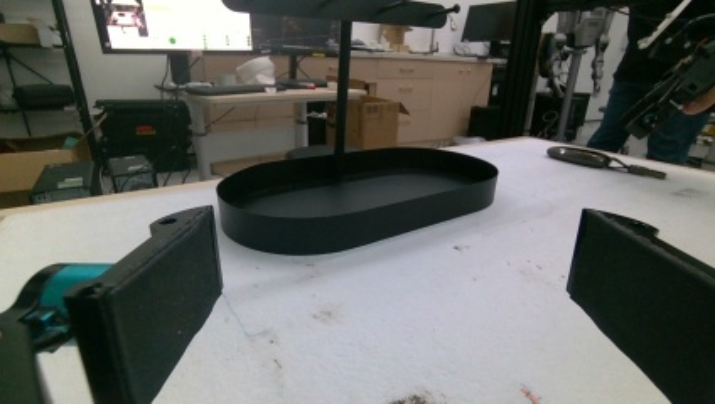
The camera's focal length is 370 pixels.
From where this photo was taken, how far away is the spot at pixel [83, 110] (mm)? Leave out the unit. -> 2293
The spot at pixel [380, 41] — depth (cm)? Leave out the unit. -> 294.0
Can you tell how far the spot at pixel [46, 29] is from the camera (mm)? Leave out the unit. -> 2293
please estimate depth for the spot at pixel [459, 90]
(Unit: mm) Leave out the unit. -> 3172
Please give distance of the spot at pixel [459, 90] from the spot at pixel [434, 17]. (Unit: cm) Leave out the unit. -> 298.9
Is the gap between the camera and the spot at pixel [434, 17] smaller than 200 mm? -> No.
